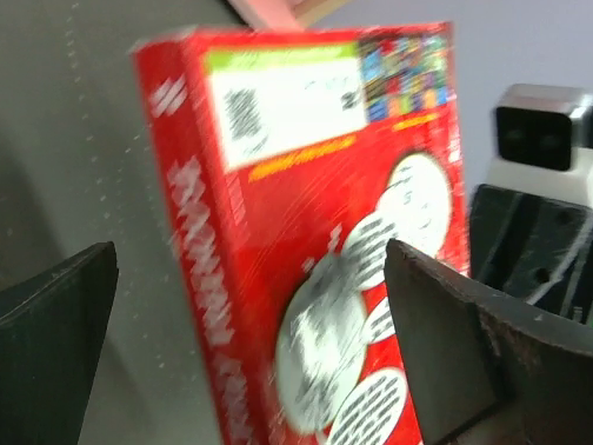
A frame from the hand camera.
Query: Before grasping the red book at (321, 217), does the gripper need to go left? Answer yes or no.
Result: no
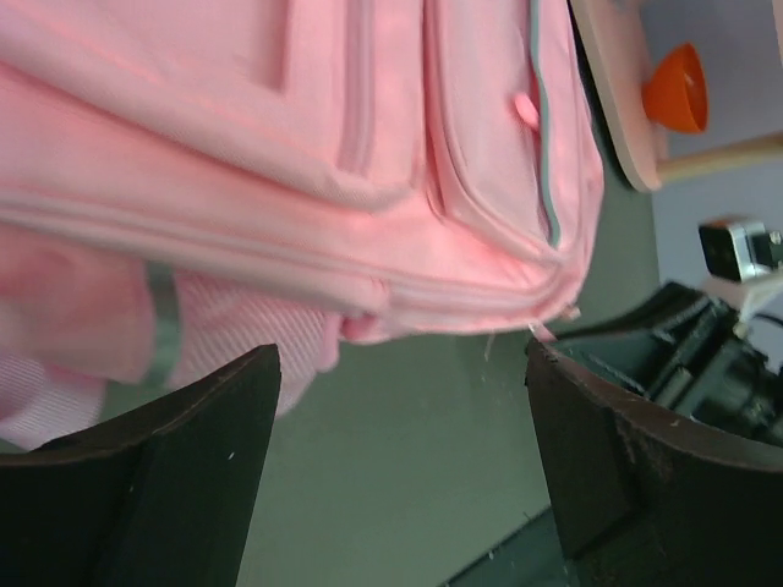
Query: Before grasping the bag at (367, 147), does the gripper need to go left? Answer yes or no.
Result: yes
